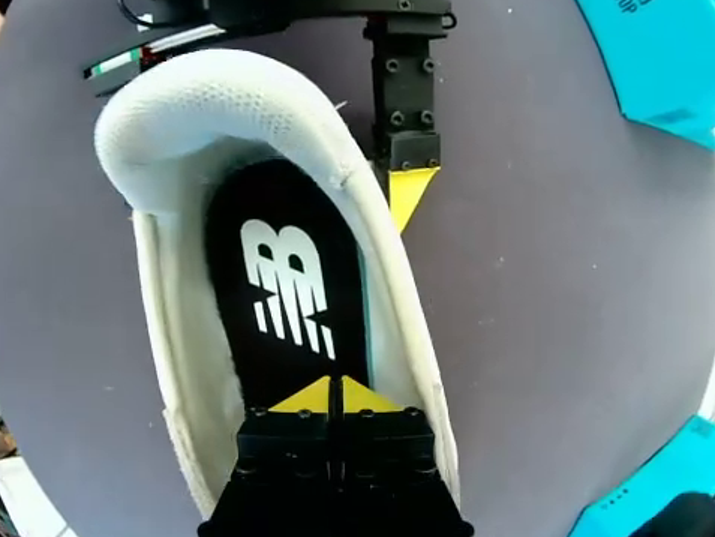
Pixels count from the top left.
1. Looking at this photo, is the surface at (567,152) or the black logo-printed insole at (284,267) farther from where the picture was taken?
surface at (567,152)
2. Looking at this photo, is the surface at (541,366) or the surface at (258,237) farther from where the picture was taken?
surface at (541,366)
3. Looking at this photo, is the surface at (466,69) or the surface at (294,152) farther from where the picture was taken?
surface at (466,69)
